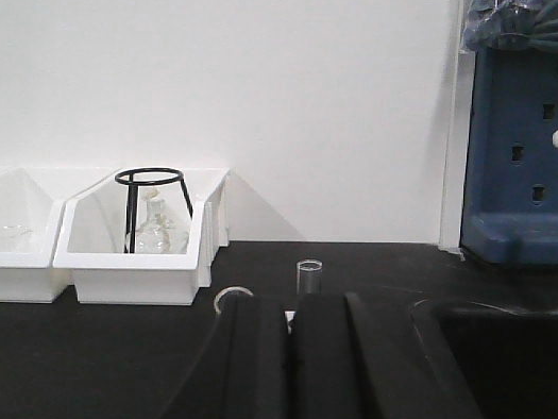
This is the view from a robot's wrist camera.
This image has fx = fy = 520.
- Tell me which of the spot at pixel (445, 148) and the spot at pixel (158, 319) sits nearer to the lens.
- The spot at pixel (158, 319)
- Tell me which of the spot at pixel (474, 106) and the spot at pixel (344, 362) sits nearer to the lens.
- The spot at pixel (344, 362)
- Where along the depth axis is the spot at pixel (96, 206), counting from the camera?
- 65.6 centimeters
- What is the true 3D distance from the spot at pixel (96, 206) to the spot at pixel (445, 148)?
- 47.4 centimeters
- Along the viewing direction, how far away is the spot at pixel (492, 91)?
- 68.5 centimeters
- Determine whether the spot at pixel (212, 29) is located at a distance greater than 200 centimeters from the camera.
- Nope
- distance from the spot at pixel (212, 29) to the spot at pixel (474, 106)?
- 36.9 centimeters
